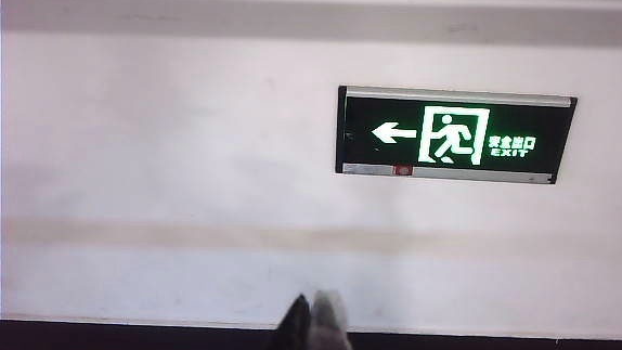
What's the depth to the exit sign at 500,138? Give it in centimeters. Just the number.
84.0
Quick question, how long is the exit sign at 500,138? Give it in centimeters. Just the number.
39.0
